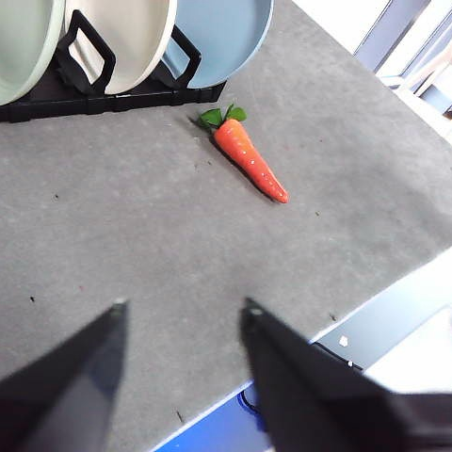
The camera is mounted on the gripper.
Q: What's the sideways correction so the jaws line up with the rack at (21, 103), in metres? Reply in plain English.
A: Should be 0.187 meters to the left.
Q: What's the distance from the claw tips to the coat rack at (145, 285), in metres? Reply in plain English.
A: I can't tell, because I don't see any coat rack.
